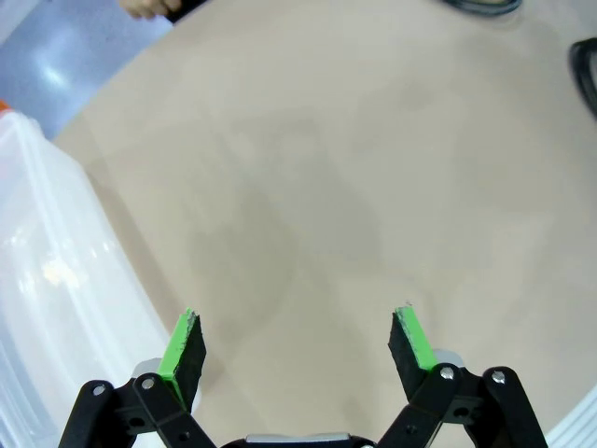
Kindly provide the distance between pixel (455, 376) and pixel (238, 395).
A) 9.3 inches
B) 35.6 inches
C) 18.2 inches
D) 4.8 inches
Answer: A)
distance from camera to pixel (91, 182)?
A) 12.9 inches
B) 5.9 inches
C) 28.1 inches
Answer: A)
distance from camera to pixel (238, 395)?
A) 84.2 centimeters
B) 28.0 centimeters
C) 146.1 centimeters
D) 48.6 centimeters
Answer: B)
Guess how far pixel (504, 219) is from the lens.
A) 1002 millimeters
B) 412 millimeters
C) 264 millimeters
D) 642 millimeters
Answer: C)
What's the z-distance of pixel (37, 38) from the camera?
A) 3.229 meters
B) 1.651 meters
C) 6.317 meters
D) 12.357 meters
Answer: B)
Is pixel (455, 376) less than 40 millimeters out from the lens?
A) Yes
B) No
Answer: B)
